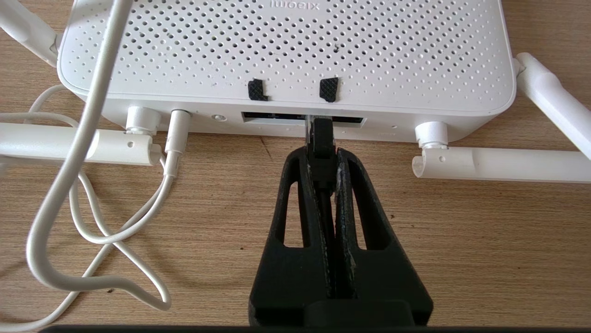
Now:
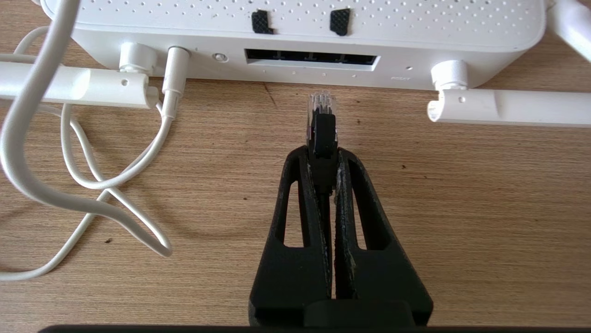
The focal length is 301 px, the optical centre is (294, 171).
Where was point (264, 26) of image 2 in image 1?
[259, 94]
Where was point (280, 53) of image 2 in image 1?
[275, 114]
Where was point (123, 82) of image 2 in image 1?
[129, 144]
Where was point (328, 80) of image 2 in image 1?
hidden
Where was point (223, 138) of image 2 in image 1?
[221, 190]
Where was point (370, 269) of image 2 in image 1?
on the gripper
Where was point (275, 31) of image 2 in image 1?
[269, 98]
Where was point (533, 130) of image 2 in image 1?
[512, 181]
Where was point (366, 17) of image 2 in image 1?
[353, 85]
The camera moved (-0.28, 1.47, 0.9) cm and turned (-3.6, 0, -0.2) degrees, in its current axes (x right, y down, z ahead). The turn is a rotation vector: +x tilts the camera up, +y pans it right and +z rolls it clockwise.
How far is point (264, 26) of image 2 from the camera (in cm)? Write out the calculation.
Match in image 1: (259, 94)
Lens distortion: small
With the camera's turn undone = (259, 94) rotated by (3.6, 0, 0.2) degrees = (259, 73)
Shift in y = 73 − 26 = 47 px
Pixels from centre = 73 − 171 = -98 px
Depth = (focal length × move down − pixels from centre × move ahead) ÷ shift = (301 × 1.47 − (-98) × 0.9) ÷ 47 = (442.47 − (-88.2)) ÷ 47 = 530.67 ÷ 47 = 11.3 cm
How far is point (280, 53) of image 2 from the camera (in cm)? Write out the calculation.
Match in image 1: (275, 114)
Lens distortion: small
With the camera's turn undone = (275, 114) rotated by (3.6, 0, 0.2) degrees = (275, 94)
Shift in y = 94 − 53 = 41 px
Pixels from centre = 94 − 171 = -77 px
Depth = (focal length × move down − pixels from centre × move ahead) ÷ shift = (301 × 1.47 − (-77) × 0.9) ÷ 41 = (442.47 − (-69.3)) ÷ 41 = 511.77 ÷ 41 = 12.5 cm
